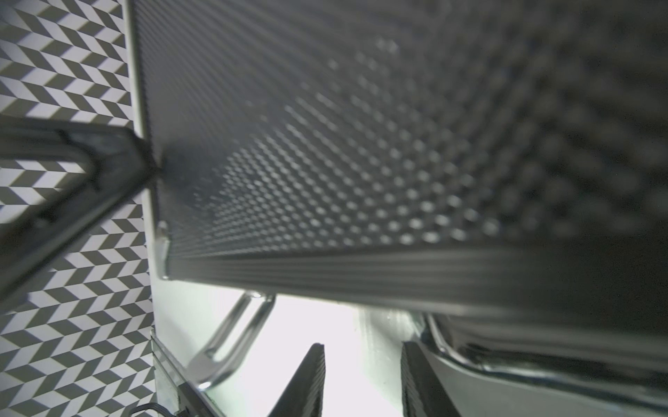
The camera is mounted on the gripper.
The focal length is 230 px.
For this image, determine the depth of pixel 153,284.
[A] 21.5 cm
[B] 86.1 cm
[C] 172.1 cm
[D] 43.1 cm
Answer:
[D] 43.1 cm
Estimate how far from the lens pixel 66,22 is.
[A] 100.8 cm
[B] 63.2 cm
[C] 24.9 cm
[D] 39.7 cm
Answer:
[D] 39.7 cm
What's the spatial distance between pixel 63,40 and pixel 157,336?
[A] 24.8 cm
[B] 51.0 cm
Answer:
[B] 51.0 cm
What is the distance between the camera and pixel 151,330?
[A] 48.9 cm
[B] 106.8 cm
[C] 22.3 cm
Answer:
[A] 48.9 cm
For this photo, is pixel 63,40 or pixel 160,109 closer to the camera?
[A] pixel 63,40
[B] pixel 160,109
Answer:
[B] pixel 160,109
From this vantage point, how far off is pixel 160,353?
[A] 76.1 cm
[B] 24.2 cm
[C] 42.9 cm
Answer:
[C] 42.9 cm
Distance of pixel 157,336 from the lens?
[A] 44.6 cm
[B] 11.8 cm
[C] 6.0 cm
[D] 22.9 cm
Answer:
[A] 44.6 cm
